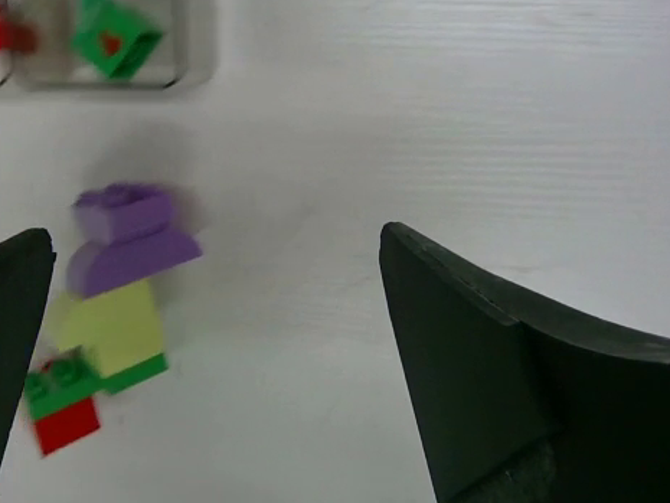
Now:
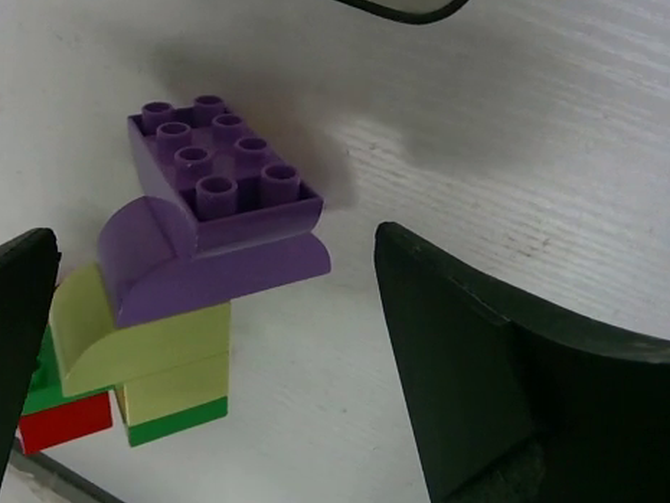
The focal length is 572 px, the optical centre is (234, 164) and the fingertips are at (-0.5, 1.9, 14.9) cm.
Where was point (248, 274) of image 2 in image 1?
[153, 259]
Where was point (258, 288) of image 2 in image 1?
[161, 268]
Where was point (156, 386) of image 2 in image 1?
[116, 345]
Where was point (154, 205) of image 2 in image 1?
[93, 241]
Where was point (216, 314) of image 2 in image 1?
[141, 289]
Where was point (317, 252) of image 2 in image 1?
[190, 244]
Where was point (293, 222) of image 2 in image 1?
[162, 208]
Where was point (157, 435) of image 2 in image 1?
[125, 387]
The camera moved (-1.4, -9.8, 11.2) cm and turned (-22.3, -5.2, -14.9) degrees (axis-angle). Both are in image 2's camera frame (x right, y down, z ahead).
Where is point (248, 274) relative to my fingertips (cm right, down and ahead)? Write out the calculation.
In image 1: (153, 259)
Lens distortion: small
With the camera's turn undone = (153, 259) rotated by (22.3, 5.2, 14.9) degrees = (212, 18)
Parallax in y = 18 - 274 = -256 px
Pixels from centre = 18 - 164 = -146 px
Depth = (focal length · move down - pixels from centre · move ahead) / parallax = (572 · (-9.8) - (-146) · 11.2) / (-256) = (-5605.6 - (-1635.2)) / (-256) = -3970.4 / (-256) = 15.5 cm
Right of the camera = (x - centre x) · depth / focal length = (248 - 234) · 15.5 / 572 = 0.4 cm
Down from the camera = (y - centre y) · depth / focal length = (274 - 164) · 15.5 / 572 = 3.0 cm
From the fingertips = (right, down, depth) - fingertips = (0.4, 3.0, 15.5) - (-0.5, 1.9, 14.9) = (0.9, 1.1, 0.6) cm
Would closing now pinch that exact spot? maybe
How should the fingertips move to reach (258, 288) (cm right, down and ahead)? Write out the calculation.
In image 1: (161, 268)
Lens distortion: small
With the camera's turn undone = (161, 268) rotated by (22.3, 5.2, 14.9) degrees = (218, 29)
Parallax in y = 29 - 288 = -259 px
Pixels from centre = 29 - 164 = -135 px
Depth = (focal length · move down - pixels from centre · move ahead) / parallax = (572 · (-9.8) - (-135) · 11.2) / (-259) = (-5605.6 - (-1512)) / (-259) = -4093.6 / (-259) = 15.8 cm
Right of the camera = (x - centre x) · depth / focal length = (258 - 234) · 15.8 / 572 = 0.7 cm
Down from the camera = (y - centre y) · depth / focal length = (288 - 164) · 15.8 / 572 = 3.4 cm
From the fingertips = (right, down, depth) - fingertips = (0.7, 3.4, 15.8) - (-0.5, 1.9, 14.9) = (1.2, 1.5, 0.9) cm
Would closing now pinch that exact spot? maybe
